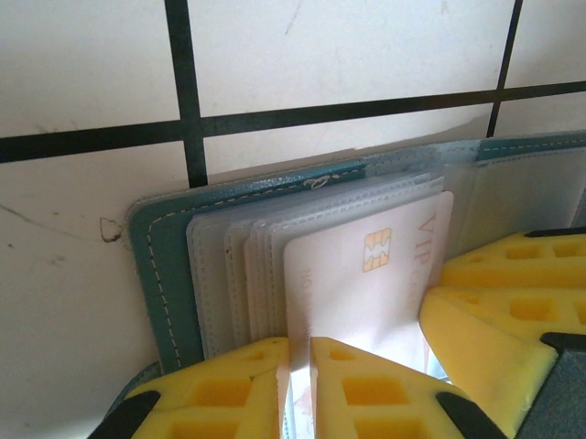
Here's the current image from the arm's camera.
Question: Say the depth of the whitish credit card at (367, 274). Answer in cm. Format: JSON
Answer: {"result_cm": 9.7}

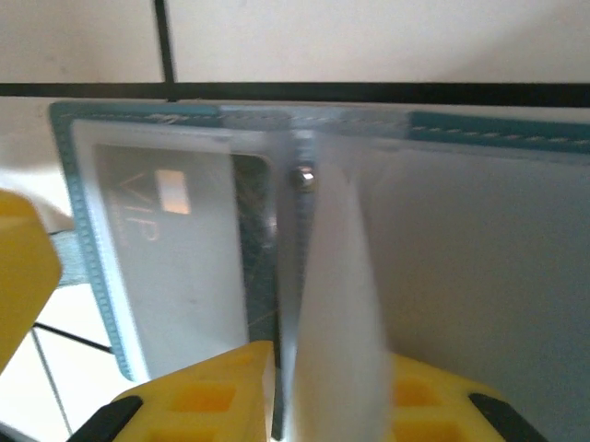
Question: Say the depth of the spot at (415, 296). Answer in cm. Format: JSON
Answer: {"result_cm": 8.1}

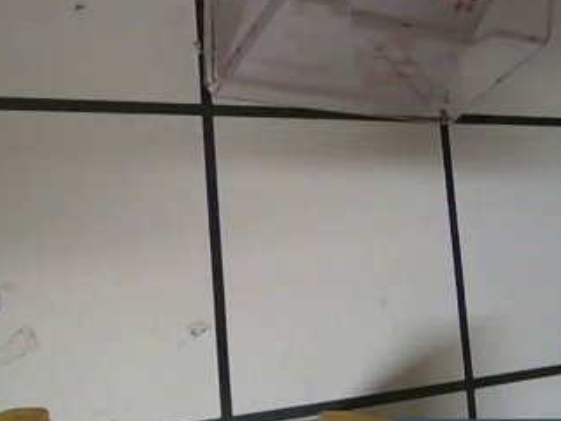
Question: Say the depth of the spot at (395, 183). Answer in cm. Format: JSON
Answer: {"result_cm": 26.3}

